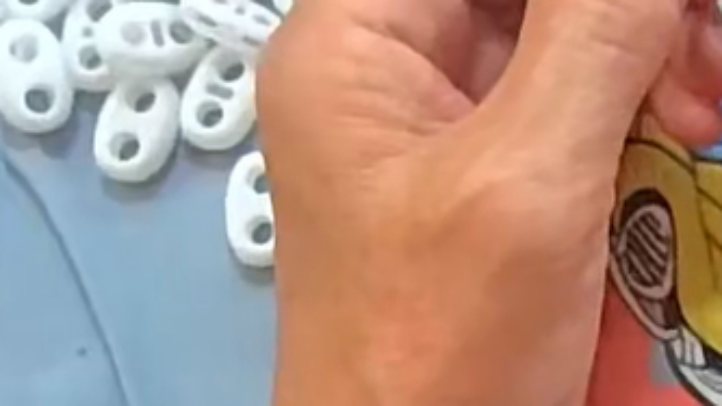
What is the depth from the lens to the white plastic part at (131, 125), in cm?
25.8
